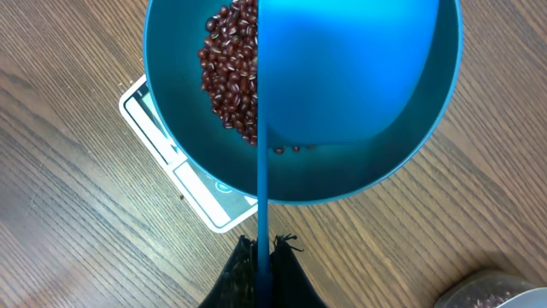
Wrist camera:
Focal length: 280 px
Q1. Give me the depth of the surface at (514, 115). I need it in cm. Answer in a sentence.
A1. The surface at (514, 115) sits 23.5cm from the camera.

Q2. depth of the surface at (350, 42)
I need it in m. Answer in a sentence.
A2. From the viewpoint of this photo, the surface at (350, 42) is 0.162m away.

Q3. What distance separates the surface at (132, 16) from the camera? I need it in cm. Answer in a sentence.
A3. The distance from the camera to the surface at (132, 16) is 25.0cm.

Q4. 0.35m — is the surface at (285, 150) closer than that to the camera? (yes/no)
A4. yes

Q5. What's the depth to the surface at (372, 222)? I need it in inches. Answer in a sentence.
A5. Measured from the camera, the surface at (372, 222) is 10.0in away.

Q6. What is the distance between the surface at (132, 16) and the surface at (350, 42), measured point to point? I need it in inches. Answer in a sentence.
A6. From the surface at (132, 16) to the surface at (350, 42) it is 8.0in.

